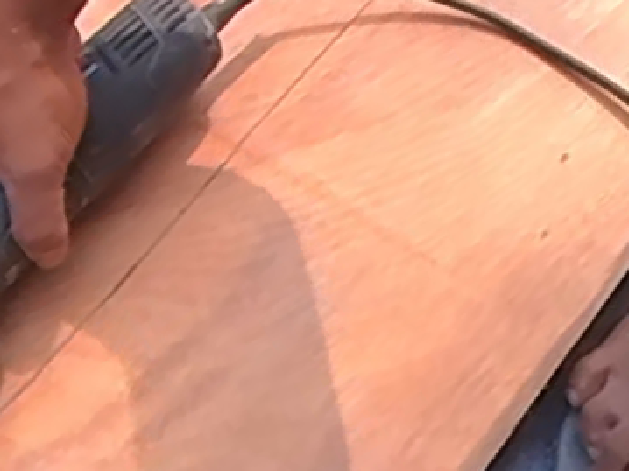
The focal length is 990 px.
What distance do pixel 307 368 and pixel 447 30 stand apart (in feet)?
0.70

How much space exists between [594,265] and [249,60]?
223mm

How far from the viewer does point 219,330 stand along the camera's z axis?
1.611ft

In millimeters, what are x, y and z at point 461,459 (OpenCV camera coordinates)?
(67, 102, 447)

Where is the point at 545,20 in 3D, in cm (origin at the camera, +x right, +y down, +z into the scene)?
(13.0, -12.1, 56.1)

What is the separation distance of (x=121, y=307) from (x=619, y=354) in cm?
24.6

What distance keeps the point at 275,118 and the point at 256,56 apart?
0.04 metres

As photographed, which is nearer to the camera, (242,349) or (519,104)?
(242,349)

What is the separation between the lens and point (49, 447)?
1.529 feet

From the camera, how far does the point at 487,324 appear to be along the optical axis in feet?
1.57

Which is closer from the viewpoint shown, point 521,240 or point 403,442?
point 403,442

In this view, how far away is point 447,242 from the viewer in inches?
19.76

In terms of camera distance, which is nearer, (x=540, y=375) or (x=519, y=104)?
(x=540, y=375)

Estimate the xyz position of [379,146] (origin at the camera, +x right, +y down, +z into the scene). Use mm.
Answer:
(35, -48, 534)

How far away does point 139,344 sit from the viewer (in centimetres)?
49.0

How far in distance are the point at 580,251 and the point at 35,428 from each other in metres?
0.28

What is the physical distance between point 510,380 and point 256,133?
192 millimetres

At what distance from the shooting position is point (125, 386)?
479 mm

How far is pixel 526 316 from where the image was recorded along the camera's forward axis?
47.9 centimetres

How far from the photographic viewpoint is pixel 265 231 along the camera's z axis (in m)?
0.51

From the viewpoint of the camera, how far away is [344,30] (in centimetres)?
57.3
